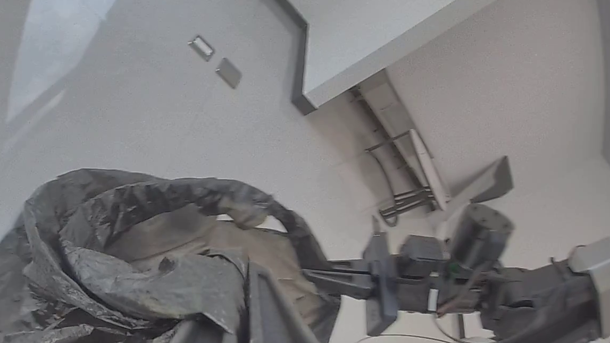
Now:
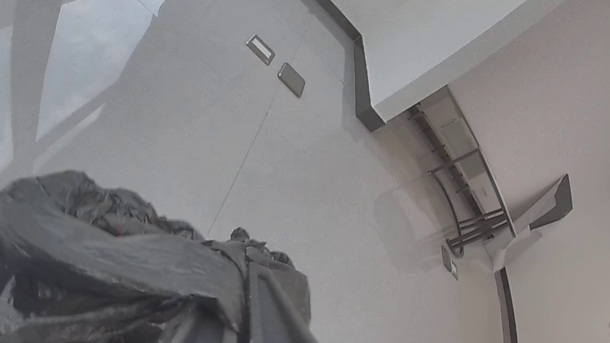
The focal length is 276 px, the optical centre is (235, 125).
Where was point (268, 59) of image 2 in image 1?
[208, 56]
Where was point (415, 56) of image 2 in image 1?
[346, 49]
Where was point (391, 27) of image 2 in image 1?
[334, 19]
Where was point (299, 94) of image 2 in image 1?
[234, 86]
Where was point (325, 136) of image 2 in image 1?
[255, 121]
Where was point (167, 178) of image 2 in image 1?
[119, 158]
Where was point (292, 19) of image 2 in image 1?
[237, 13]
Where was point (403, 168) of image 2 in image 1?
[336, 147]
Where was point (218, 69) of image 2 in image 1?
[162, 69]
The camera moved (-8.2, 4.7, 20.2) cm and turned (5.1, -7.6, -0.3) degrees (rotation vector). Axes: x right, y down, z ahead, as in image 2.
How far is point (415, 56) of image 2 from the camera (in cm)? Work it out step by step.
Same point in image 1: (346, 49)
Lens distortion: too large to triangulate
Depth by eye ≈ 124.7 cm
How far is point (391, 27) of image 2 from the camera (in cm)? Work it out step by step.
Same point in image 1: (334, 19)
Lens distortion: too large to triangulate
Depth by eye ≈ 176.0 cm
